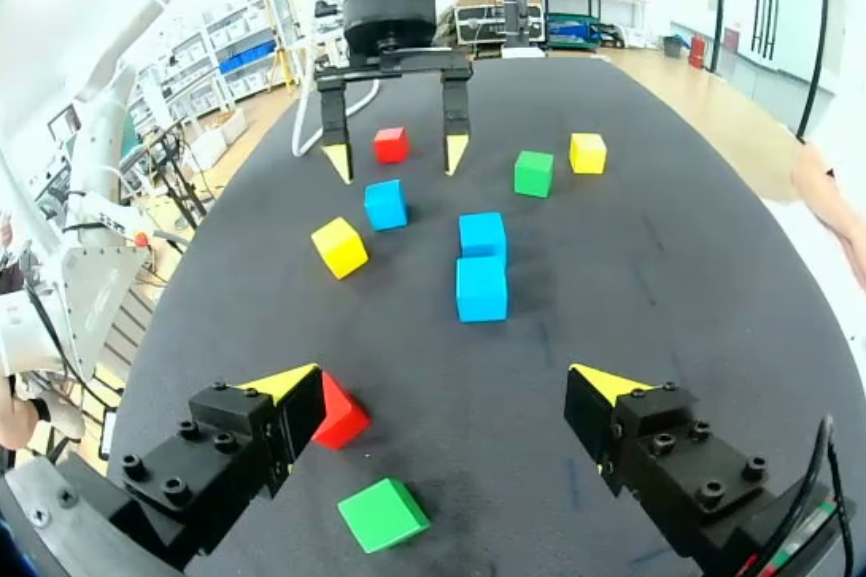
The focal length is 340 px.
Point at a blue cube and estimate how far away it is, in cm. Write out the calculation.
Position in the image: (385, 199)
Opposite edges: (381, 184), (390, 227)
Apparent span = sqrt((390 - 381)^2 + (227 - 184)^2) = 44 px
Physical span ≈ 3.8 cm
Distance = focal length * physical span / apparent span = 340 * 3.8 / 44 = 29.4 cm
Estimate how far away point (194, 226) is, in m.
1.30
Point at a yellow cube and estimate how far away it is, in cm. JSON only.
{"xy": [339, 243], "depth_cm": 23.9}
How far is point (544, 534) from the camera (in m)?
0.12
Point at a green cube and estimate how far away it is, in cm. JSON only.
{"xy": [533, 169], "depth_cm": 28.0}
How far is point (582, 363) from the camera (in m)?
0.19
